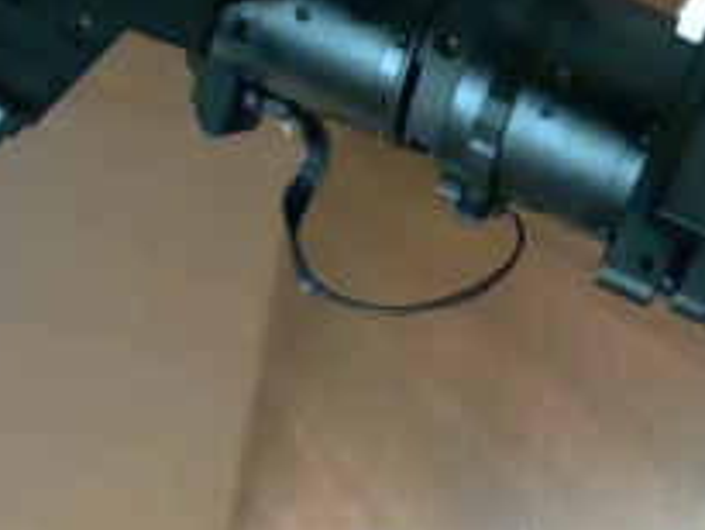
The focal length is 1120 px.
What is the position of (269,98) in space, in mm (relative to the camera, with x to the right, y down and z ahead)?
(-18, -40, 282)

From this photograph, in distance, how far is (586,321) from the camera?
1.585ft

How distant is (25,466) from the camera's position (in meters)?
0.939

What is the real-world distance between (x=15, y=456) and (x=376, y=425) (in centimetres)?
35.9

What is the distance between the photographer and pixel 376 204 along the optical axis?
29.57 inches

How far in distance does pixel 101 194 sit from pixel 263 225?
4.76 inches

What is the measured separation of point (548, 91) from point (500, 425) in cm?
32.5

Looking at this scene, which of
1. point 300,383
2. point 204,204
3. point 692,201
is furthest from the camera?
point 204,204

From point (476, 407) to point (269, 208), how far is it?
40.4 centimetres

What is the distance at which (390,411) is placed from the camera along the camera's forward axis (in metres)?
0.685

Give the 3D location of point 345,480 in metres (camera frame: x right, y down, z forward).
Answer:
(-0.002, 0.140, 0.742)

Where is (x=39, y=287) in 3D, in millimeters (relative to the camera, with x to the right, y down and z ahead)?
(-225, 19, 908)

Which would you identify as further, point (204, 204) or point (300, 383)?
point (204, 204)

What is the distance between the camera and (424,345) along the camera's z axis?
646 millimetres

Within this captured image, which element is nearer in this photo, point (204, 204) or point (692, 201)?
point (692, 201)

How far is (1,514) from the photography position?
37.18 inches

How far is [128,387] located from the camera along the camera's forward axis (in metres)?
0.944

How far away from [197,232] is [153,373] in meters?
0.119

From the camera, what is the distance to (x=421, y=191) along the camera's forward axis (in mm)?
682

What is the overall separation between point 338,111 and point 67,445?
728 mm

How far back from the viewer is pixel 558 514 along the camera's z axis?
484mm

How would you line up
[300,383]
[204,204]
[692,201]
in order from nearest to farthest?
[692,201], [300,383], [204,204]
